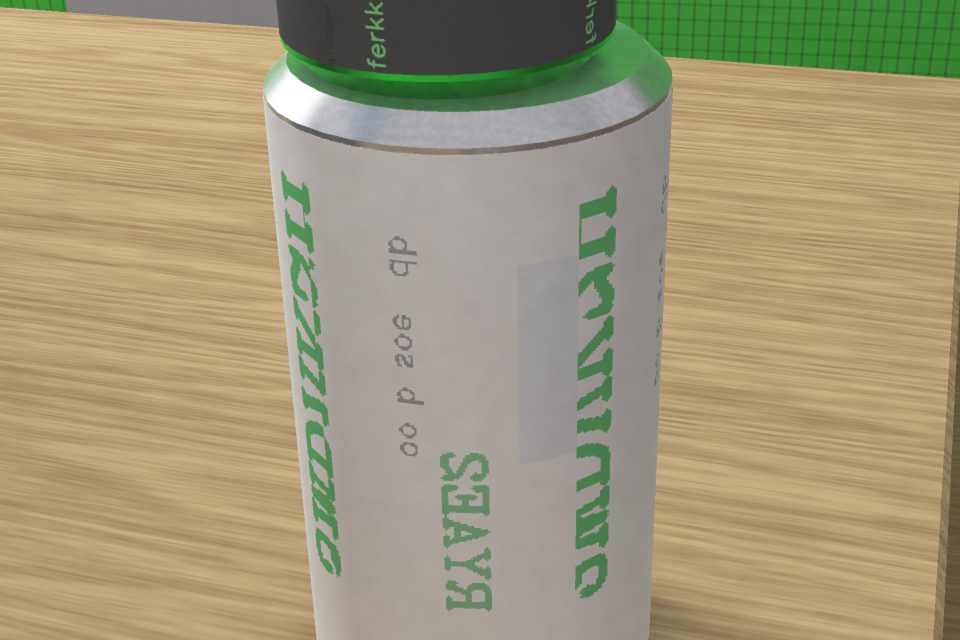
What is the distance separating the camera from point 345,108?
0.209 meters

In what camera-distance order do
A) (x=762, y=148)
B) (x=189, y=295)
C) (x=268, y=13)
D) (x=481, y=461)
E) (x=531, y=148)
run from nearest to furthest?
(x=531, y=148), (x=481, y=461), (x=189, y=295), (x=762, y=148), (x=268, y=13)

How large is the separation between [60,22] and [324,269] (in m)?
0.505

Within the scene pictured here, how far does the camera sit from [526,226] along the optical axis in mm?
210

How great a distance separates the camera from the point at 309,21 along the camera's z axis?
208 mm

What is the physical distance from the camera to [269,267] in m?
0.439

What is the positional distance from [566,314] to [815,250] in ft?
0.789

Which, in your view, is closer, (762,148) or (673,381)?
(673,381)

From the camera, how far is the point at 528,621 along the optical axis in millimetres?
245

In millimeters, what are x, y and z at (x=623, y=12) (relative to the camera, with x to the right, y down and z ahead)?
(298, -640, 2975)

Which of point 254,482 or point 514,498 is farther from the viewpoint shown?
point 254,482

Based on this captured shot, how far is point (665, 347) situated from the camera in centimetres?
39.0

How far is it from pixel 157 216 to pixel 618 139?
293 millimetres

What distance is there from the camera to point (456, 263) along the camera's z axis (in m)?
0.211

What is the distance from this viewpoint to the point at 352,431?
233mm

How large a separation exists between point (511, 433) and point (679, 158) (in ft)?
0.988

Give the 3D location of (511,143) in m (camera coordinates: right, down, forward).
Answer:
(0.004, -0.025, 0.203)
